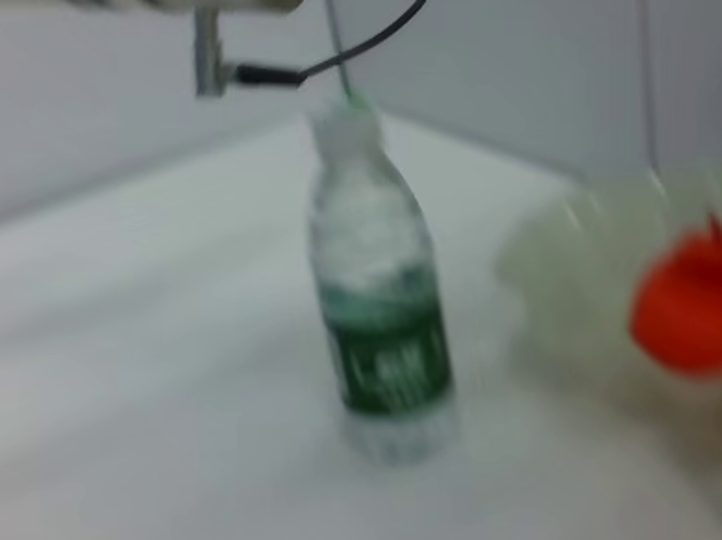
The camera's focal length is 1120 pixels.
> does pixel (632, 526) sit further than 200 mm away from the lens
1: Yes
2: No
1
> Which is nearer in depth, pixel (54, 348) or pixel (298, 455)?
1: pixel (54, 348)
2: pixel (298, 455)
2
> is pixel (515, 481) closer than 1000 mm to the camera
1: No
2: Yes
2
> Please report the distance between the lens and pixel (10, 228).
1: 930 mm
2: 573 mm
1
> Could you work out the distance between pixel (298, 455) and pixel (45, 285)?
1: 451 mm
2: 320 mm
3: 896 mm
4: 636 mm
2
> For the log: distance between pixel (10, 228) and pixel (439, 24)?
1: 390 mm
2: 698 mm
1
